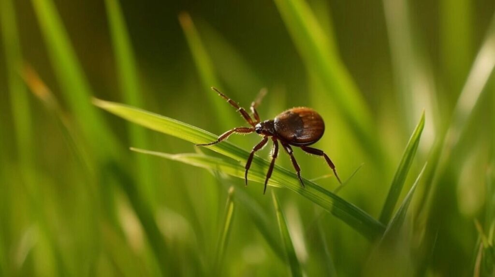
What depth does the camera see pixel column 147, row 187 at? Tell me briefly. Pixel column 147, row 187 sits 0.052 m from the camera.
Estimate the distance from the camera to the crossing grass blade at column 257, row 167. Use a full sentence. The camera's distance to the crossing grass blade at column 257, row 167 comes out to 0.045 m.
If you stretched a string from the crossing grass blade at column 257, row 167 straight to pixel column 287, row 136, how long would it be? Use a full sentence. A straight line from the crossing grass blade at column 257, row 167 to pixel column 287, row 136 would be 0.013 m long.
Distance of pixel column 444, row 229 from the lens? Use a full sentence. From where the picture was taken, pixel column 444, row 229 is about 0.049 m away.
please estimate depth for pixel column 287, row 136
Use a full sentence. In this image, the depth of pixel column 287, row 136 is roughly 0.058 m.
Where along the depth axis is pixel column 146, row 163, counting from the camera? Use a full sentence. From the viewpoint of this photo, pixel column 146, row 163 is 0.053 m away.
